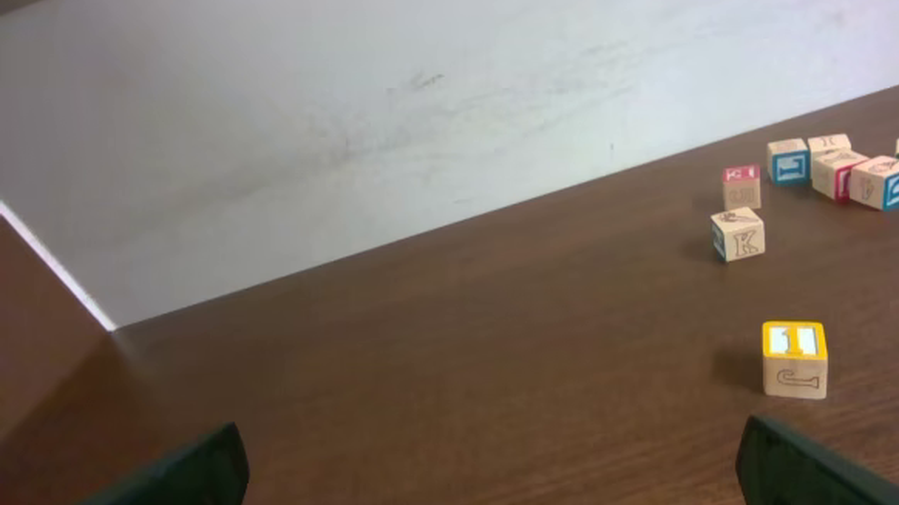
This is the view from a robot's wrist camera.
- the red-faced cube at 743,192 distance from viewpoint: 45.1 cm
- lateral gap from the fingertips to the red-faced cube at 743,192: right 22.3 cm
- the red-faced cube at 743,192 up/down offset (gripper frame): down 6.4 cm
